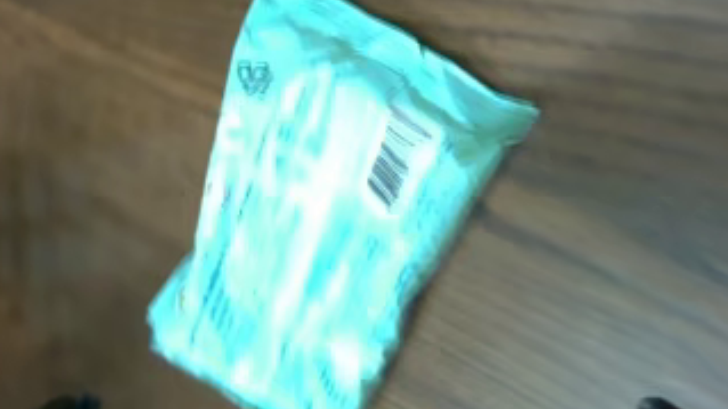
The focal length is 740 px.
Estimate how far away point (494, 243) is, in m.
0.204
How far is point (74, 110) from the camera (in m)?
0.306
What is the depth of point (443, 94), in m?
0.183
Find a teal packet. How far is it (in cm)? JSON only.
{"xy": [364, 133], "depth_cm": 18.7}
